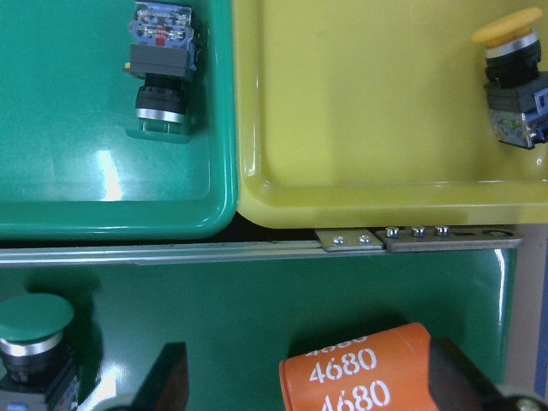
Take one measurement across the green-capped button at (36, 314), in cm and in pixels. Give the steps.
Physical span ≈ 2.4 cm
Endpoints: (36, 294), (36, 339)
Span in the image = 339 - 294 = 45 px
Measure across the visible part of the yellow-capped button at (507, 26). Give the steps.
Physical span ≈ 1.4 cm
Endpoints: (504, 17), (513, 40)
Span in the image = sqrt((513 - 504)^2 + (40 - 17)^2) = 25 px
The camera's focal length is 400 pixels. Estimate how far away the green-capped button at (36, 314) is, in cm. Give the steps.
Depth = focal length * physical span / span in the image = 400 * 2.4 / 45 = 21.3 cm
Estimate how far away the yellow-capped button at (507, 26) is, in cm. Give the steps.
Depth = focal length * physical span / span in the image = 400 * 1.4 / 25 = 22.4 cm
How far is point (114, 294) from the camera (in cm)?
21.9
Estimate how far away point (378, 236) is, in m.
0.24
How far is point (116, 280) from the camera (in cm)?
21.7
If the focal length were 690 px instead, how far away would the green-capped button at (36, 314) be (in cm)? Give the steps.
Depth = focal length * physical span / span in the image = 690 * 2.4 / 45 = 36.8 cm
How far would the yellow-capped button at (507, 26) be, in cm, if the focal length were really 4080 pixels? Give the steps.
Depth = focal length * physical span / span in the image = 4080 * 1.4 / 25 = 228.5 cm
